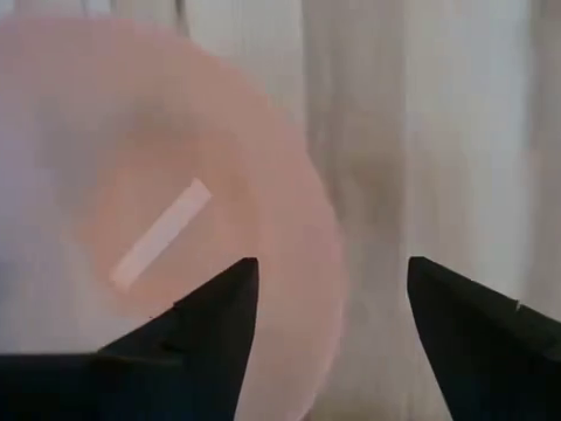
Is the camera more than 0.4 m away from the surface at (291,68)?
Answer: nope
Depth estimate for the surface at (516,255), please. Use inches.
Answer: 7 in
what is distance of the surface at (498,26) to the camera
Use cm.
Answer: 15 cm
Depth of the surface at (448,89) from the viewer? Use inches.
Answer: 6 in
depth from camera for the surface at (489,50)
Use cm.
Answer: 16 cm
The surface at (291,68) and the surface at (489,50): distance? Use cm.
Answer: 9 cm
